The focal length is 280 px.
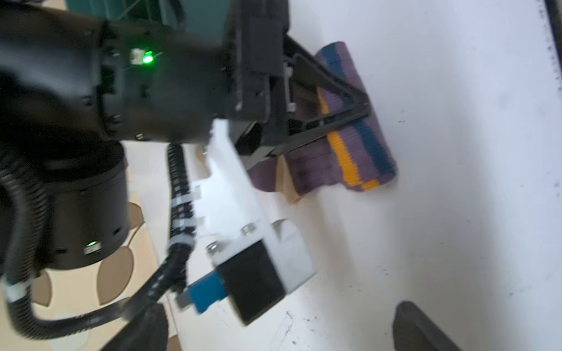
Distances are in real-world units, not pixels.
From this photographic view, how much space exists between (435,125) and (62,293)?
2.316ft

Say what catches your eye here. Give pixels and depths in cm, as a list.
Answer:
- desk (464,42): 15.3 cm
- purple sock (353,158): 18.1 cm

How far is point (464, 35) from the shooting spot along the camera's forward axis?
15.2 cm

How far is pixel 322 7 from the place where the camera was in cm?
20.6

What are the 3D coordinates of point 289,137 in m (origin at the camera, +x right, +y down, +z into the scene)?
(0.005, -0.020, 0.152)

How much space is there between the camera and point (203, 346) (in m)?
0.567

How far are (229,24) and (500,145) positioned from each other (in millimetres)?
159

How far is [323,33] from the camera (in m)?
0.212

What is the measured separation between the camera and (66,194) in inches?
5.48

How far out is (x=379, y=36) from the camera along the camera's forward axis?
183 millimetres

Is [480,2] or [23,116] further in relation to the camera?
[480,2]

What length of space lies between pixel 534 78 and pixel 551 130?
26 mm

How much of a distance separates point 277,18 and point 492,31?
0.381 feet

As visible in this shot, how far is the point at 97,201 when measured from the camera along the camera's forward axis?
152 millimetres

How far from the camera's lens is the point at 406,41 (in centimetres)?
17.3

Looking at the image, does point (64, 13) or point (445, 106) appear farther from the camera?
point (445, 106)

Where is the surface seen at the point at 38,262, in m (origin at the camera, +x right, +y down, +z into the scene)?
(-0.131, 0.044, 0.152)

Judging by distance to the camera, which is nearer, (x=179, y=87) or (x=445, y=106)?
(x=179, y=87)
